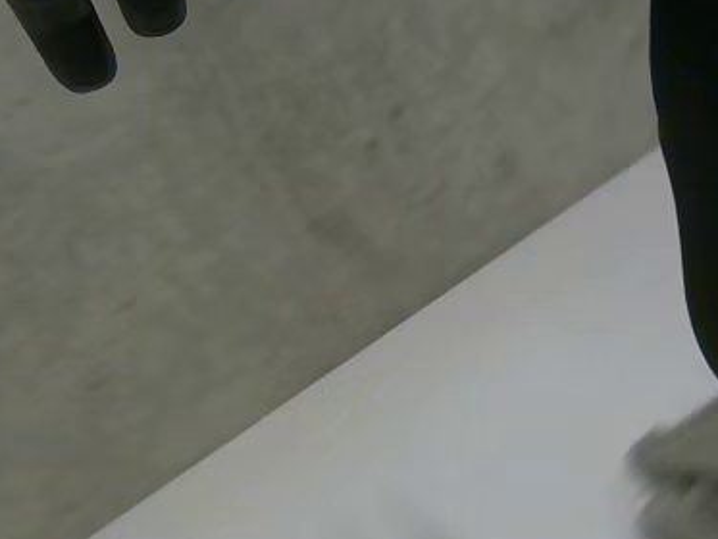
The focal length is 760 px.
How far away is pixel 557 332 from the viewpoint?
484 millimetres

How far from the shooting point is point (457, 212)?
71.5 cm

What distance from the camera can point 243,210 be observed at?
64.7 cm

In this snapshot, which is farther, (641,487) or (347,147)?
(347,147)

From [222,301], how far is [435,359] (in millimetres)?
195

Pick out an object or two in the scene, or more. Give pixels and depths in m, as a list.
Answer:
- wall (58, 339): 0.601 m

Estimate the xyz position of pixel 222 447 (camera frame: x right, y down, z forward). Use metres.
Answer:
(-0.115, 0.151, 0.644)

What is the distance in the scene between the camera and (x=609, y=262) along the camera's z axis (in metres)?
0.550

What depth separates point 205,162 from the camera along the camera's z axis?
0.636 metres

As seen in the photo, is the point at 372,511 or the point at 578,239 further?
the point at 578,239

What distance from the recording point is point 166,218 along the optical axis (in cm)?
62.6

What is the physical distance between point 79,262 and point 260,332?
0.516 ft

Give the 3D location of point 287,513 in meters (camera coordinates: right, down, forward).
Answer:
(-0.042, 0.146, 0.456)

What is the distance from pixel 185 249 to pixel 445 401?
0.270 meters

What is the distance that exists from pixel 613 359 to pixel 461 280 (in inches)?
12.27

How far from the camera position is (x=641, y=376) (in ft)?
1.246

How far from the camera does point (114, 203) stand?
24.12 inches
